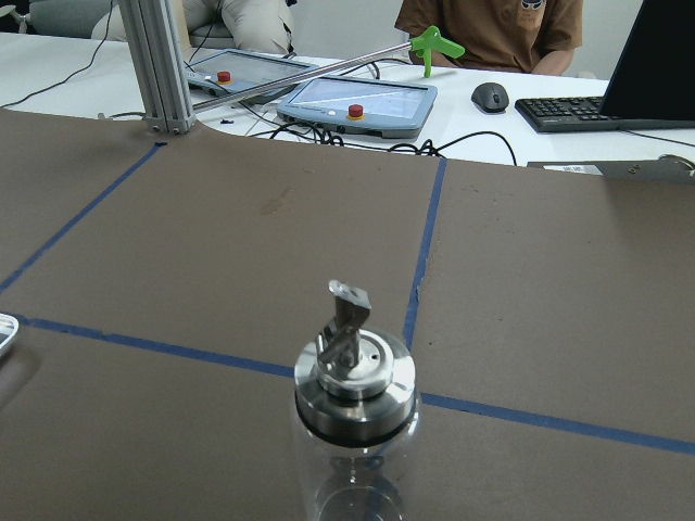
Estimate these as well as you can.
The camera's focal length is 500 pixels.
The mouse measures 7.9 cm across.
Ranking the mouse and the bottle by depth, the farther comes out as the mouse.
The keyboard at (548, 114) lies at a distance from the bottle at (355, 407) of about 97.4 cm.
